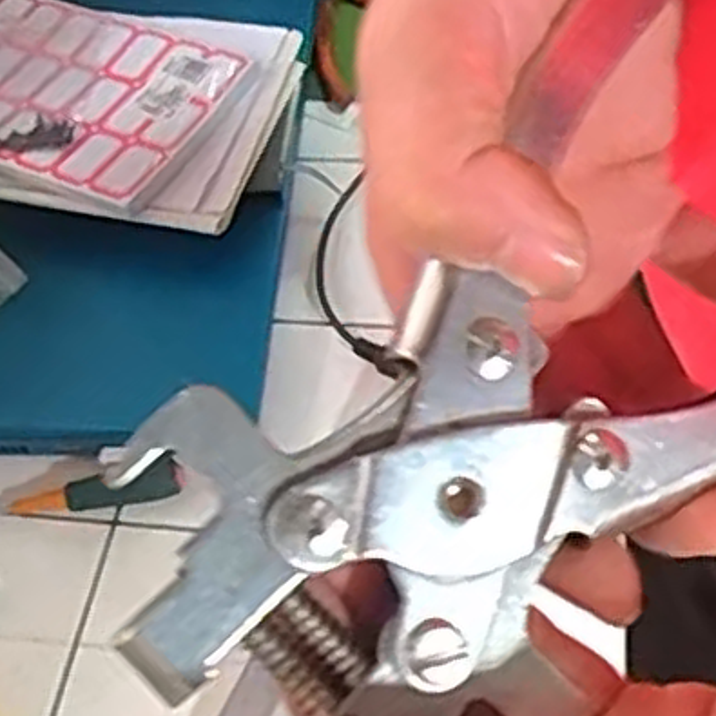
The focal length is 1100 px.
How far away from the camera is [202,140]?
54.7 centimetres

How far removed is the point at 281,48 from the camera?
1.934 ft

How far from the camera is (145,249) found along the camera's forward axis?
21.05 inches

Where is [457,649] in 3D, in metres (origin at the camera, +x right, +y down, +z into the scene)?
(0.015, 0.044, 0.170)

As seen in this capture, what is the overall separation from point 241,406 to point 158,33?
221 millimetres

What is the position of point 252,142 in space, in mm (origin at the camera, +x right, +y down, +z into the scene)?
(-53, -109, 552)

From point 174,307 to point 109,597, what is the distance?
0.458ft

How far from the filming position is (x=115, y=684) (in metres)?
0.448

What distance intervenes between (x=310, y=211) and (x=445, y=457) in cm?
42.6

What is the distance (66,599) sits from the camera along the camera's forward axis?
47.4 cm

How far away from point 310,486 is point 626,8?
95mm

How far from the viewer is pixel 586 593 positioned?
7.22 inches

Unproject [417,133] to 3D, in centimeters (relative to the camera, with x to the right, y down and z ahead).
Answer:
(0.9, -3.3, 16.1)

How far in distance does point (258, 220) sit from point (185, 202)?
39 mm

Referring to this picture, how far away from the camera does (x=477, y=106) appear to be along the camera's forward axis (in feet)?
0.531

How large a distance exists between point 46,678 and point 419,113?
36.0cm

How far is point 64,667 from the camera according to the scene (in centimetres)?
45.1

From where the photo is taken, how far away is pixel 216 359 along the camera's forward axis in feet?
1.705
